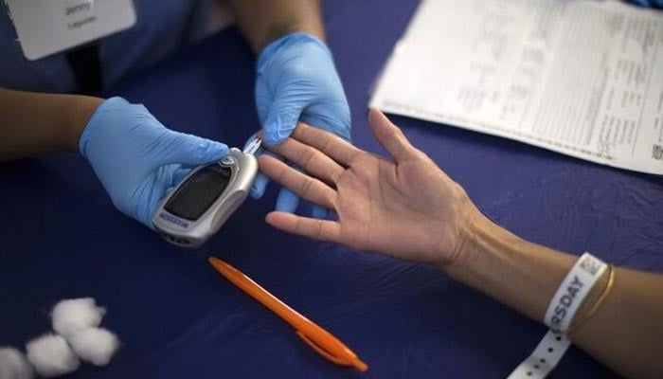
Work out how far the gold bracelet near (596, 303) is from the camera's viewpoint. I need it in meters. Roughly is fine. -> 0.69 meters
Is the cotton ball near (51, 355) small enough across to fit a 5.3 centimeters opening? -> yes
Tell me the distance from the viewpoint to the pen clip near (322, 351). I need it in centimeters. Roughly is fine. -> 70 centimeters
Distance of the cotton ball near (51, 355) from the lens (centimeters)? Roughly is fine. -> 69 centimeters
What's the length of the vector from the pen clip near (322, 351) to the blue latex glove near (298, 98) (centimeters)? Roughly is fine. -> 20 centimeters
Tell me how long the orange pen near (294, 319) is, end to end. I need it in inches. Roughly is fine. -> 5 inches
